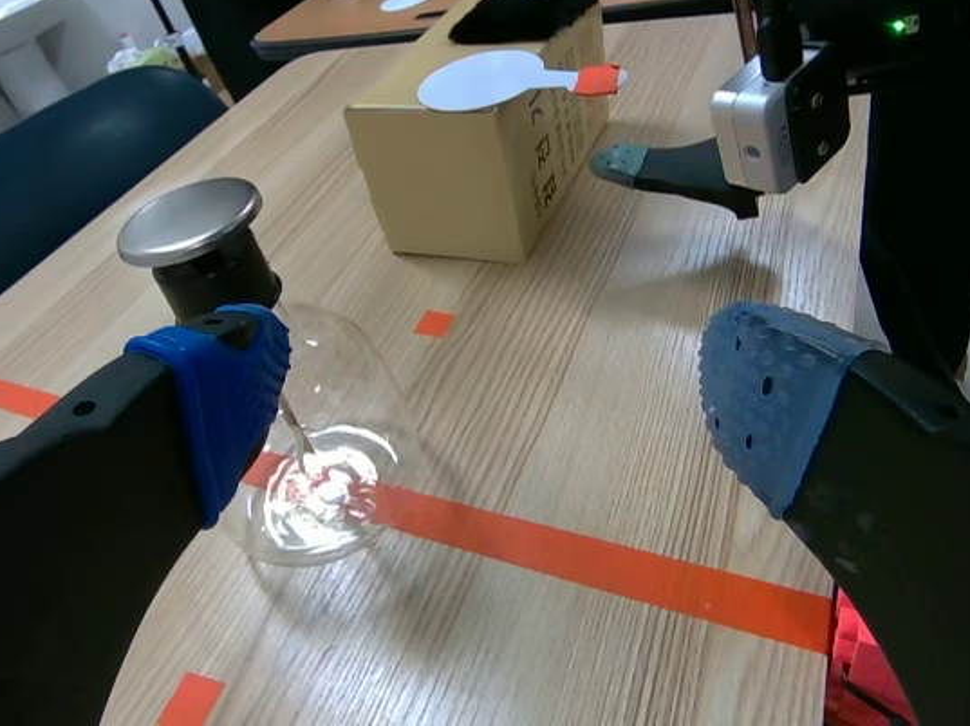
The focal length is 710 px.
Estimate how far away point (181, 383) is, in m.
0.097
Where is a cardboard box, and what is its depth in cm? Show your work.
Pixel: (466, 185)
Opposite edges: (384, 77), (550, 217)
Span in pixels = √((550 − 384)² + (217 − 77)²) = 217 px
Actual span ≈ 12.9 cm
Depth = focal length × actual span / span in pixels = 710 × 12.9 / 217 = 42.2 cm
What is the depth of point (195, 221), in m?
0.230
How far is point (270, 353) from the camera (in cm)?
12.0
